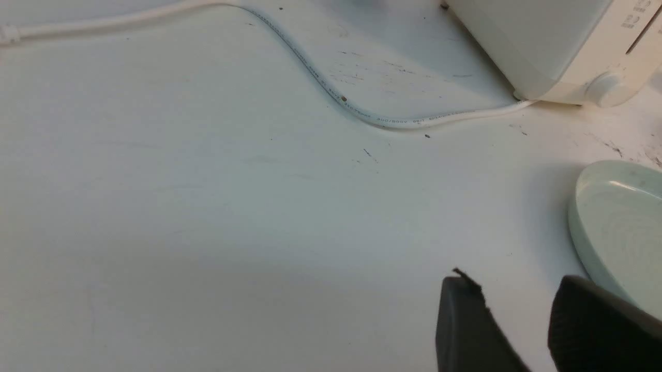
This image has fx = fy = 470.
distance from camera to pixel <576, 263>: 11.8 inches.
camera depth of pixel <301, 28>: 15.3 inches.
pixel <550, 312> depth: 4.4 inches.
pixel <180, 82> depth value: 11.6 inches.
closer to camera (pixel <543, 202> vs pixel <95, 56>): Pixel <95, 56>.
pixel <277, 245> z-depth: 9.2 inches.
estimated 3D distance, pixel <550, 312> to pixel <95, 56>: 11.3 inches.
